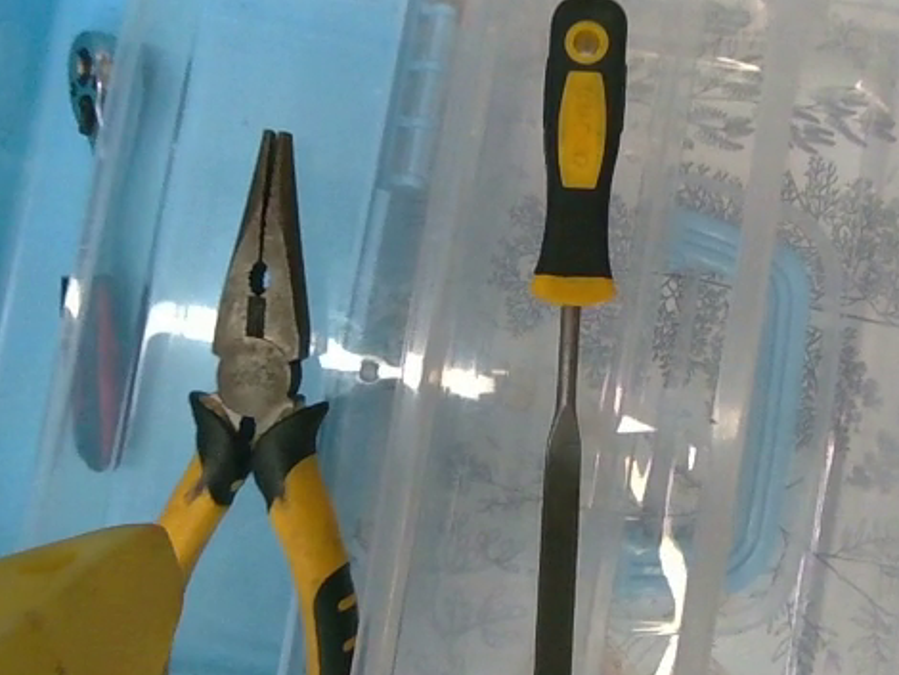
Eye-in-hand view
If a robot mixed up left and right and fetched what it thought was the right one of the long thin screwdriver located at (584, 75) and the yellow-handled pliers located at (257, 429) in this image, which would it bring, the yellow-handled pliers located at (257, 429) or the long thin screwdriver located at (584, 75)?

the yellow-handled pliers

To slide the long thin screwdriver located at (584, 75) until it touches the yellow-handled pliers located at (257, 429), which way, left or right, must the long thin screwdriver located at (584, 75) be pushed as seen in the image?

left

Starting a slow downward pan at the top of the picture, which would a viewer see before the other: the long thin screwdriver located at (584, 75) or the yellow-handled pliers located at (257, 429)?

the long thin screwdriver

